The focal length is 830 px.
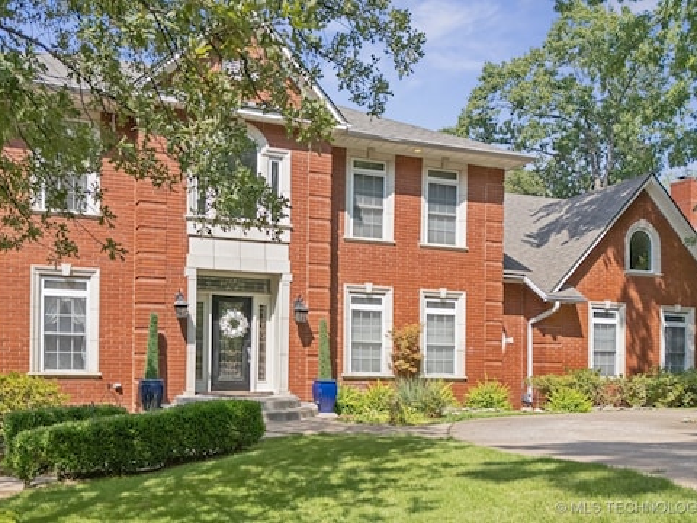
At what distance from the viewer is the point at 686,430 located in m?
14.2

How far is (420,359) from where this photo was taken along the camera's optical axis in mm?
19028

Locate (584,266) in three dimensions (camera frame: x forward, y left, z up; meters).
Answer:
(21.90, -6.14, -0.13)

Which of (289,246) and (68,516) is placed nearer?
(68,516)

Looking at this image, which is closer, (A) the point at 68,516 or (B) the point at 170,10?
(B) the point at 170,10

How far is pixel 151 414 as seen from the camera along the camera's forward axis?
35.0 ft

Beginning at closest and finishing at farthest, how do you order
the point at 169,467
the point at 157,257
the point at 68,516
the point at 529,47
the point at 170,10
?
the point at 170,10, the point at 68,516, the point at 169,467, the point at 157,257, the point at 529,47

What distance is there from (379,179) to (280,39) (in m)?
12.4

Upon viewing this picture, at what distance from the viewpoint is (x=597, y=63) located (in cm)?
3534

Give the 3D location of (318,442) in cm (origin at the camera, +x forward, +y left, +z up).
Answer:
(1172, 42, -256)

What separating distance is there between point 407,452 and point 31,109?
609 cm

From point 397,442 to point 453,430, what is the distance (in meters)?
2.65

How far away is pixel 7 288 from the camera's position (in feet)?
50.1

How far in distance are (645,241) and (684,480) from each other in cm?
1592

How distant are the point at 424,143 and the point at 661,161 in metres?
14.2

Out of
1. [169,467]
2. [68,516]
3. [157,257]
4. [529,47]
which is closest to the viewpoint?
[68,516]

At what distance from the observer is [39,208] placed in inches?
615

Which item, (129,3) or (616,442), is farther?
(616,442)

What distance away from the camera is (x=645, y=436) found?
42.2ft

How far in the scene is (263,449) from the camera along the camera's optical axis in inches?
447

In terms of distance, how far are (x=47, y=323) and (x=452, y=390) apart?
9314 millimetres

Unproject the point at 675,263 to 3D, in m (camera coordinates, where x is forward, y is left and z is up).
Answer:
(23.34, -9.04, -0.06)

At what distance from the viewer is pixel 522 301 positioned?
2126 centimetres
